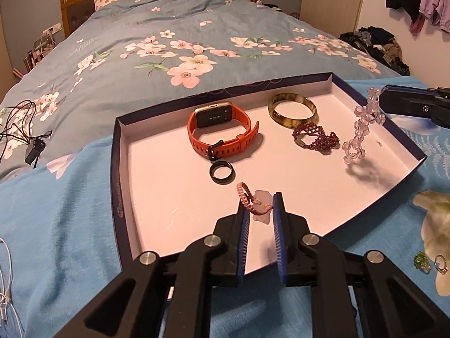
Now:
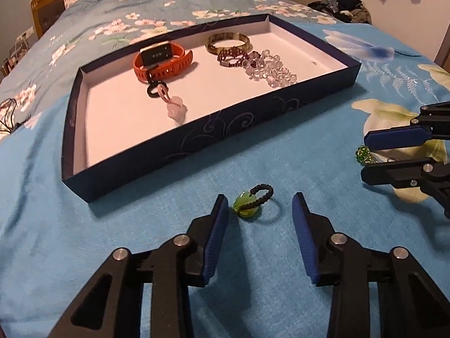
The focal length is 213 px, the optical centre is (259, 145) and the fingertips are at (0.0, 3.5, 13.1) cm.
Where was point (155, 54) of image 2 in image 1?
[213, 117]
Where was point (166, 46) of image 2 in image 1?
[226, 108]
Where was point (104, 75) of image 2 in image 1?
[147, 129]
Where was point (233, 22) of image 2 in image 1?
[297, 81]
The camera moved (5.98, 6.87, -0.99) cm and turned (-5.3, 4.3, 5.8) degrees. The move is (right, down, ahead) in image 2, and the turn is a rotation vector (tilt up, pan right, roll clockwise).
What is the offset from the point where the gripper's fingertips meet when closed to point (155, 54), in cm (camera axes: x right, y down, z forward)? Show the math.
In image 1: (213, 117)
Lens distortion: too large to triangulate
Depth ≈ 22.6 cm
Right of the camera ≈ -13.1 cm
Down from the camera ≈ -11.4 cm
Offset = (right, down, depth) - fingertips = (-13.1, -11.4, 22.6) - (0.0, 3.5, 13.1) = (-13.1, -14.9, 9.5) cm
Between the fingers? no
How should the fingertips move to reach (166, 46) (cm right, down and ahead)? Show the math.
In image 1: (226, 108)
Lens distortion: too large to triangulate
Depth ≈ 22.8 cm
Right of the camera ≈ -11.7 cm
Down from the camera ≈ -12.5 cm
Offset = (right, down, depth) - fingertips = (-11.7, -12.5, 22.8) - (0.0, 3.5, 13.1) = (-11.7, -16.0, 9.7) cm
Between the fingers? no
